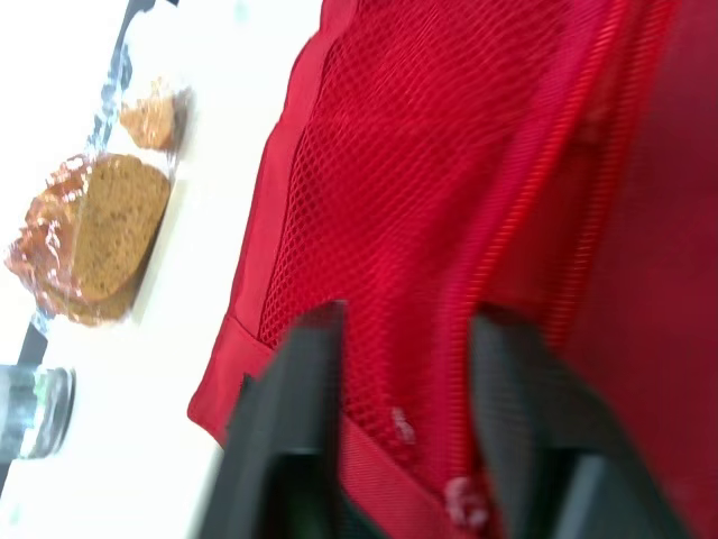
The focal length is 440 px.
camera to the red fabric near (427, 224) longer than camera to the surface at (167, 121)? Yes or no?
No
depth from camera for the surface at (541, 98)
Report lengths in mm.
97 millimetres
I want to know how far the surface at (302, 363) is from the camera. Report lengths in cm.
7.1 centimetres
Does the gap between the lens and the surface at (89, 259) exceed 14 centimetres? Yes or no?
Yes
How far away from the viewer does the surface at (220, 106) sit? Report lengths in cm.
28.7 centimetres
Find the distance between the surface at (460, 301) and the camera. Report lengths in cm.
9.4 centimetres
